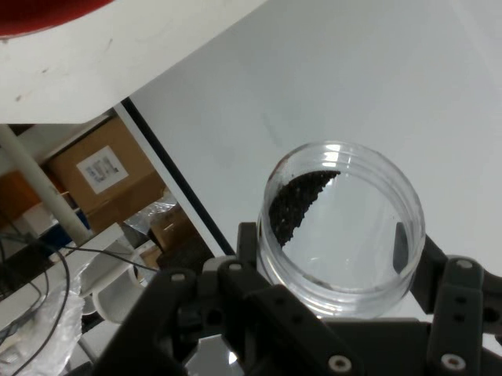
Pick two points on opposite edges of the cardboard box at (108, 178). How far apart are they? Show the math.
Physical size ≈ 23.8 cm
Edge pixels: (81, 138), (132, 214)
Size in pixels = √((132 - 81)² + (214 - 138)²) = 92 px
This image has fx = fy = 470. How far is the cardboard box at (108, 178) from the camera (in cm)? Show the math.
Depth = focal length × physical size / size in pixels = 470 × 23.8 / 92 = 121.6 cm
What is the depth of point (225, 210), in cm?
111.6
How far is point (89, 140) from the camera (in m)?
1.254
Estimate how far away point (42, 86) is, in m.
0.465
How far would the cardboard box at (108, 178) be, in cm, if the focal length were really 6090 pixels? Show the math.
Depth = focal length × physical size / size in pixels = 6090 × 23.8 / 92 = 1575.5 cm
